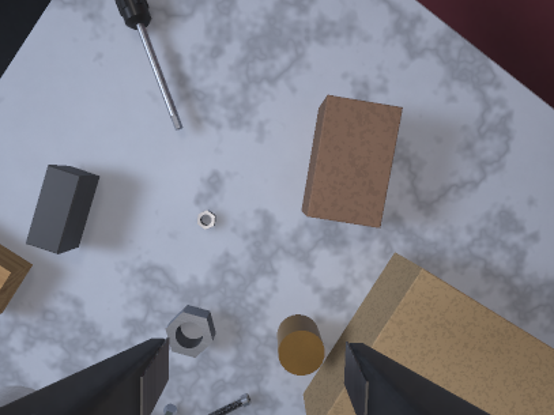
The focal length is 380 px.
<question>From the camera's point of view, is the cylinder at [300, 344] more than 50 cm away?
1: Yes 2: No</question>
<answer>2: No</answer>
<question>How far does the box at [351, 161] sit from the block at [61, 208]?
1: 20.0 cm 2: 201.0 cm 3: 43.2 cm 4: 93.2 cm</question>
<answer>1: 20.0 cm</answer>
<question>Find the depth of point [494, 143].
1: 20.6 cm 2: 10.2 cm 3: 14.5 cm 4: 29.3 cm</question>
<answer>4: 29.3 cm</answer>
